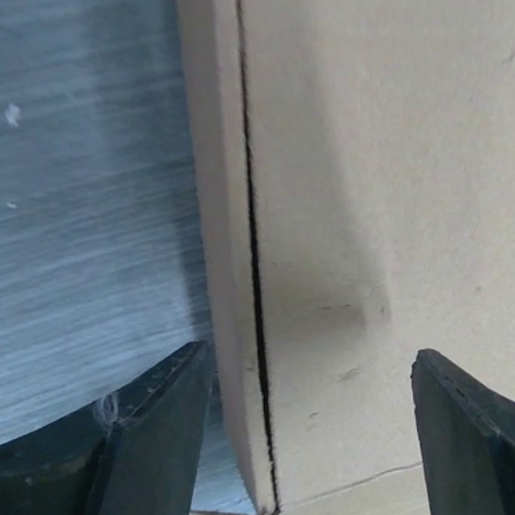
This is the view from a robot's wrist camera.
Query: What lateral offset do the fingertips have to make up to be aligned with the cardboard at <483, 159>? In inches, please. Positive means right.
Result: 2.0
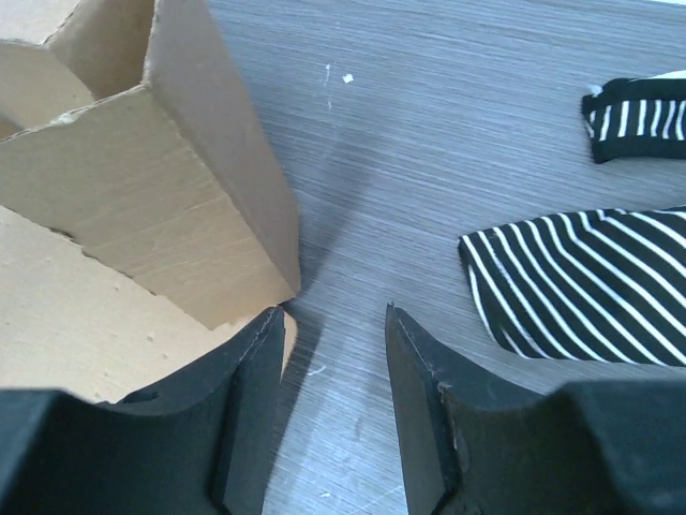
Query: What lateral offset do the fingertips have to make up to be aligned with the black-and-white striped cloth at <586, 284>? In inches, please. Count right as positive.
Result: 5.4
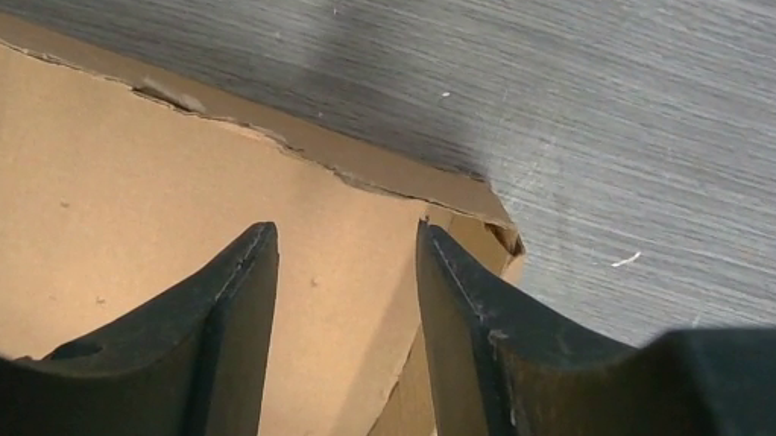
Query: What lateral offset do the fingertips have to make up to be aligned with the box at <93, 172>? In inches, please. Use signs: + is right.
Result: -4.2
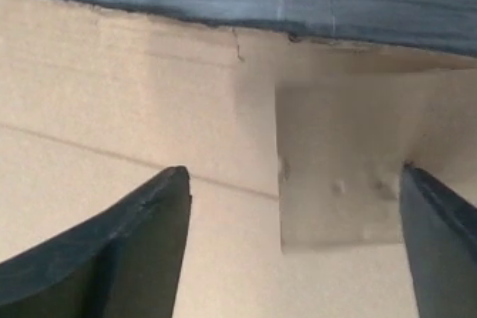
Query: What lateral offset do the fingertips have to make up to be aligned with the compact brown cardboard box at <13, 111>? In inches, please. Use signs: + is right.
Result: -4.5
